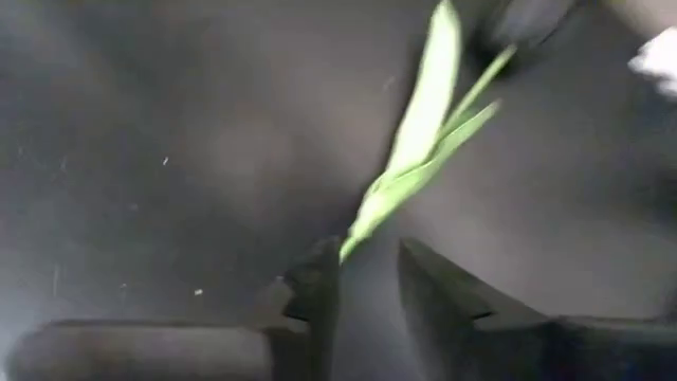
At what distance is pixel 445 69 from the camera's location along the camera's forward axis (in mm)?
171

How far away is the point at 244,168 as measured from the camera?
17.1 cm

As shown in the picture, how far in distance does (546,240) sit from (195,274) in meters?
0.185

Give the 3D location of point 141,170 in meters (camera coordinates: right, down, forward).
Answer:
(-0.098, -0.011, 0.167)

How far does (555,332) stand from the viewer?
0.130 ft

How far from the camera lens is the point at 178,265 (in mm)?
168

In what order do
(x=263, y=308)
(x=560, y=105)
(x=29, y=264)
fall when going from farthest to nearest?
(x=560, y=105), (x=29, y=264), (x=263, y=308)

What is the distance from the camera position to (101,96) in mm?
165

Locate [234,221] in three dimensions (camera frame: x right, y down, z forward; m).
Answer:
(-0.053, 0.014, 0.170)

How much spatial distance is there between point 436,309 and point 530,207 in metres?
0.138

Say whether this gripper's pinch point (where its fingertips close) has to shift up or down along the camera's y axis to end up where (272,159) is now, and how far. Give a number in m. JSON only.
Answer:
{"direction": "up", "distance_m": 0.036}

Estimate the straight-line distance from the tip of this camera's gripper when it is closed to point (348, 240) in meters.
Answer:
0.063

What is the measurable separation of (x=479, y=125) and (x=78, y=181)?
20.4cm

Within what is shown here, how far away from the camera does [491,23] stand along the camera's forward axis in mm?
174

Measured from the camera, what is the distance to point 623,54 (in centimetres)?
18.7

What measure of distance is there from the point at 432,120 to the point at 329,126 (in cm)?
5.1

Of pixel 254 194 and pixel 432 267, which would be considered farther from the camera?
pixel 254 194

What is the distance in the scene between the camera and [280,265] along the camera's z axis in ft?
0.566

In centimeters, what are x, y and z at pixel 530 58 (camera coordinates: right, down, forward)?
(10.2, -7.2, 18.2)

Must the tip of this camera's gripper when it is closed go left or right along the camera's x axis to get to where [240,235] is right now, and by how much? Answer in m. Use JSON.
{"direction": "left", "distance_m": 0.060}

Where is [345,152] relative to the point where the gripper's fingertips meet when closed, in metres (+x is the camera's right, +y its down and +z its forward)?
(-0.008, -0.040, 0.065)

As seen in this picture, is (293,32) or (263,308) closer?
(263,308)

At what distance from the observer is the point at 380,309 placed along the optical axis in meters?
0.177

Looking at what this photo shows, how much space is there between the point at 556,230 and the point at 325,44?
0.518 feet

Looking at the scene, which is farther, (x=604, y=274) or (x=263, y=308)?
(x=604, y=274)

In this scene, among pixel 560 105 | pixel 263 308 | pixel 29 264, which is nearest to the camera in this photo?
pixel 263 308

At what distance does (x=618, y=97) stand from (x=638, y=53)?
0.090 feet
